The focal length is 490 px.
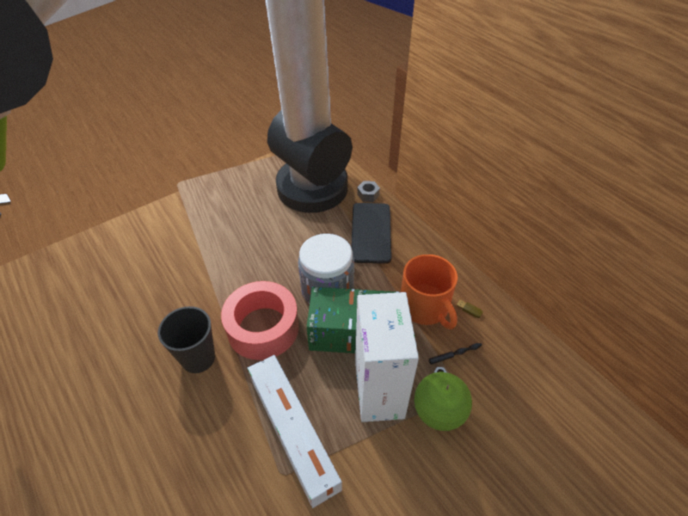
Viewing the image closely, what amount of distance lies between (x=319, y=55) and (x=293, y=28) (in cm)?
6.1

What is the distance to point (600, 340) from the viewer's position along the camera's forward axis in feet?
3.486

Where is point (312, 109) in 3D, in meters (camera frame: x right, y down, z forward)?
(-0.052, -0.243, 0.807)

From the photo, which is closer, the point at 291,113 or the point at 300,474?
the point at 300,474

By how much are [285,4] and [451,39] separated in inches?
18.69

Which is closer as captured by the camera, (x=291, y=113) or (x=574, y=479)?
(x=574, y=479)

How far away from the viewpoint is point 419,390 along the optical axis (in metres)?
0.655

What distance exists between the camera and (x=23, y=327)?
785 millimetres

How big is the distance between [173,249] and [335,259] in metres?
0.330

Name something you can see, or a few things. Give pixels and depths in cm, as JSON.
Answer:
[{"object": "mug", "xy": [430, 281], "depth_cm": 82.3}, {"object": "nut", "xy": [370, 194], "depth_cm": 95.7}, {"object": "box", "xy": [295, 432], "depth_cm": 63.5}]

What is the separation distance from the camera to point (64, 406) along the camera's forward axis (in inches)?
27.50

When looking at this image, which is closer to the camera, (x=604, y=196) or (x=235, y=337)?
(x=235, y=337)

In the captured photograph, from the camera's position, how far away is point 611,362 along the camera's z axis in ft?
3.490

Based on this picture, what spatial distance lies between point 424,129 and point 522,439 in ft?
2.631

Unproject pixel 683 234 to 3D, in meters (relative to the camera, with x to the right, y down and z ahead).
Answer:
(0.555, -0.039, 0.805)

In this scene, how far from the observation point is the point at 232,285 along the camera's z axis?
836mm

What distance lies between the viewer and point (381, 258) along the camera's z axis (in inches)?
34.02

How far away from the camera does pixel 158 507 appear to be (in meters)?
0.612
